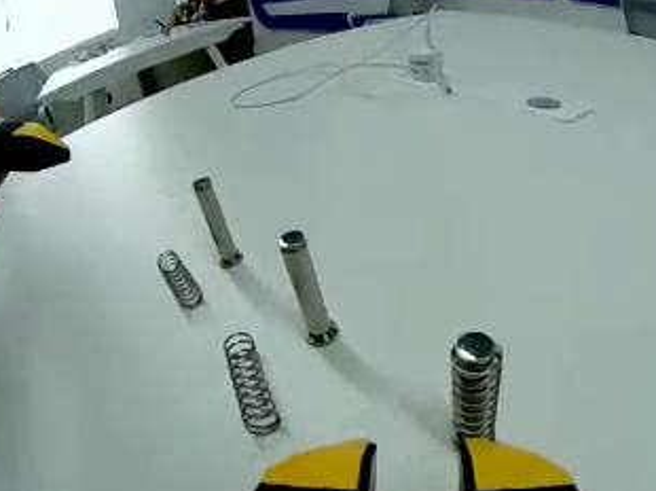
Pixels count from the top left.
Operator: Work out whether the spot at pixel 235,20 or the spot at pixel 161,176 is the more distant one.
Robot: the spot at pixel 235,20
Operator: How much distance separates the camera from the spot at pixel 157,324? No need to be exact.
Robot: about 249 millimetres
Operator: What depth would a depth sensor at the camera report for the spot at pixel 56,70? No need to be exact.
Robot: about 3654 millimetres
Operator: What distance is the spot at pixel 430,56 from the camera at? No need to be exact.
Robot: about 504 millimetres
